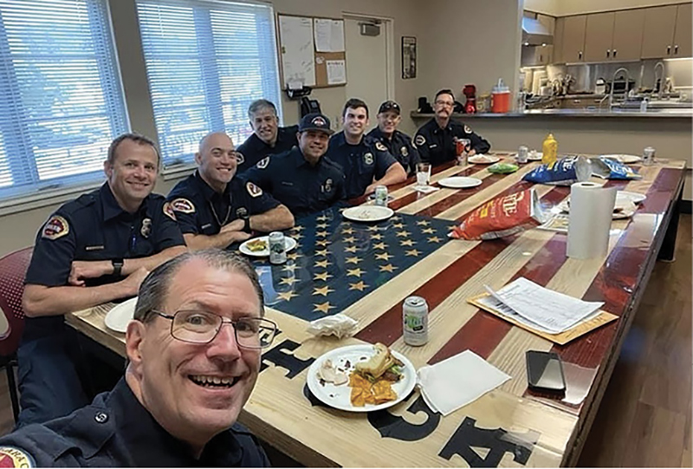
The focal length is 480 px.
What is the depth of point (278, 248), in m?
1.800
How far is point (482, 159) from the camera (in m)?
3.619
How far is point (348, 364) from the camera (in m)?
1.061
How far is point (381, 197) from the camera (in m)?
2.479
